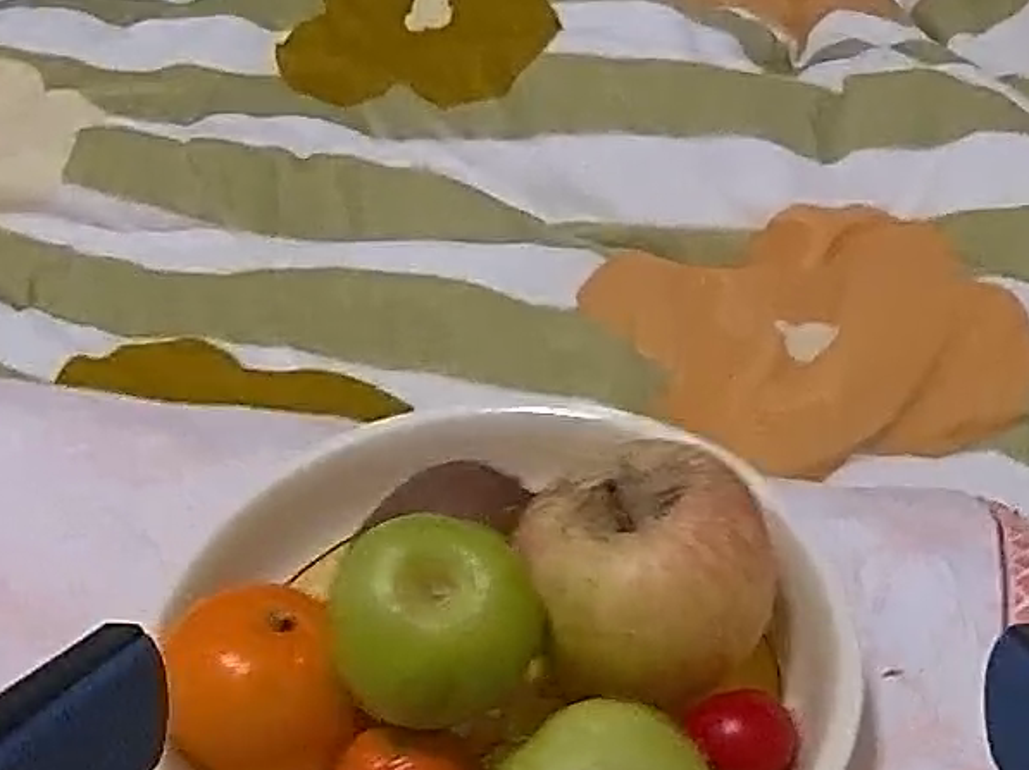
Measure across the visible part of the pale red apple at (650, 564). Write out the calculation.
Real size ≈ 7.0 cm
Endpoints: (612, 456), (697, 698)
Size in pixels = √((697 - 612)² + (698 - 456)²) = 256 px
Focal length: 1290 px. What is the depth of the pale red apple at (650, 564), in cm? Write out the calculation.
Depth = focal length · real size / size in pixels = 1290 · 7.0 / 256 = 35.3 cm
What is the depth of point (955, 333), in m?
0.75
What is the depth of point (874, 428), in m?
0.71
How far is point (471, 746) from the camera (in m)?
0.32
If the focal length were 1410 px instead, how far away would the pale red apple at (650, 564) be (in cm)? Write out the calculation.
Depth = focal length · real size / size in pixels = 1410 · 7.0 / 256 = 38.6 cm
